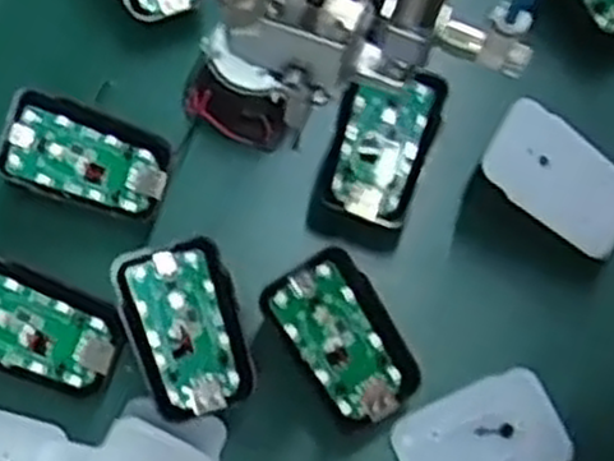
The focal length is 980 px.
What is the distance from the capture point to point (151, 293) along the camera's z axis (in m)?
0.392

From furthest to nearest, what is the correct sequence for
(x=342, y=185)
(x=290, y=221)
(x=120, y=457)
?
(x=290, y=221)
(x=342, y=185)
(x=120, y=457)

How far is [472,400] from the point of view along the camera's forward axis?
0.417 meters

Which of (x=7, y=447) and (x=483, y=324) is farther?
(x=483, y=324)

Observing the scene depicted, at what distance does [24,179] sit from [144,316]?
7.8cm

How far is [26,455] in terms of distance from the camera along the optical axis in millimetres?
383

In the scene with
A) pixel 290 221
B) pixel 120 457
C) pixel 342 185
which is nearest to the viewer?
pixel 120 457

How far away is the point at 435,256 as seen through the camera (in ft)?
1.479

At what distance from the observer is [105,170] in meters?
0.423

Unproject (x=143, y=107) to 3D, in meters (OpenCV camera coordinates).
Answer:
(-0.078, -0.058, 0.464)

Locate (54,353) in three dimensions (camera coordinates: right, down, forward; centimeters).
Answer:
(-10.2, 5.0, 39.1)

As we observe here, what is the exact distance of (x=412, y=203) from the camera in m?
0.444

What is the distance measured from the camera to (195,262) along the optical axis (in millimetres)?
397

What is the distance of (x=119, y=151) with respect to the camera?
1.400ft

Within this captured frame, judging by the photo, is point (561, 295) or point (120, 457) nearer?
point (120, 457)

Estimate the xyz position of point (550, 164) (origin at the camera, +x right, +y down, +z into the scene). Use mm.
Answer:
(106, -29, 429)

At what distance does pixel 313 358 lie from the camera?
39.5 centimetres

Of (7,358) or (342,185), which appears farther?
(342,185)

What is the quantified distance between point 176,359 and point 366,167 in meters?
0.120

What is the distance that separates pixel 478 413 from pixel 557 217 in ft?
0.296

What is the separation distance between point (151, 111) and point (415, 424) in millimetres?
189

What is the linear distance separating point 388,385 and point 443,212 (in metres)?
0.089

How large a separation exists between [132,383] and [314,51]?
0.604 feet
